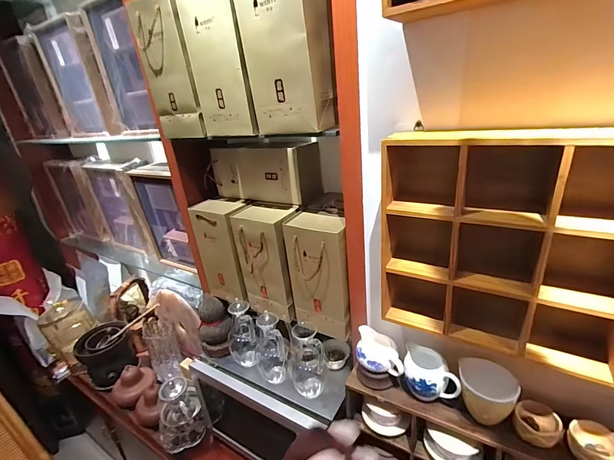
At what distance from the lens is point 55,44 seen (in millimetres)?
1009

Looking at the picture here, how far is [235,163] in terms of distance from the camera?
0.798 m

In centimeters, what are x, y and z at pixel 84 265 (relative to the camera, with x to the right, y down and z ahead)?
(-99.7, 15.8, 143.1)

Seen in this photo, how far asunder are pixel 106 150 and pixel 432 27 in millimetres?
1441

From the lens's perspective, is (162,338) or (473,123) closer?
(473,123)

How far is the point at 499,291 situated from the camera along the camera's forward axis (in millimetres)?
424

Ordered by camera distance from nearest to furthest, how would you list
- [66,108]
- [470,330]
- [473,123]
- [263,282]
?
[473,123] → [470,330] → [263,282] → [66,108]

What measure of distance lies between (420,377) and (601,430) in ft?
0.823

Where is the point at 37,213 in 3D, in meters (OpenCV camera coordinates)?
(-1.342, -0.081, 1.586)

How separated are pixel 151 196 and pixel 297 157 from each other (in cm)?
62.9

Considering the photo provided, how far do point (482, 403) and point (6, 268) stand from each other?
79.64 inches

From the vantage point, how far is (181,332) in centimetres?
124.9

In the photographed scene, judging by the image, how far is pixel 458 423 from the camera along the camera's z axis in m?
0.519

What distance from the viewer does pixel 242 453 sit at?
1.036 meters

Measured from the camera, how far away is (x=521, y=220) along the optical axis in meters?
0.384

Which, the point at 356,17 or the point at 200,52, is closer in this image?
the point at 356,17

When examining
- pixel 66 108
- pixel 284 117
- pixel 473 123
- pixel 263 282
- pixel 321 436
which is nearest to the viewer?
pixel 321 436

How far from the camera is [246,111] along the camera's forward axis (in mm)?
594

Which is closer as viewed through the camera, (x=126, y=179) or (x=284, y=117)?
(x=284, y=117)

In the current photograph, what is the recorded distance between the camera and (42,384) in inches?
67.88

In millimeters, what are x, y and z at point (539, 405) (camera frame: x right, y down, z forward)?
(361, 274, 496)

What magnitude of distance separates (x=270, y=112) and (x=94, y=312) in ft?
4.746

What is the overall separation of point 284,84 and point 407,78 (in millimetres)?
196
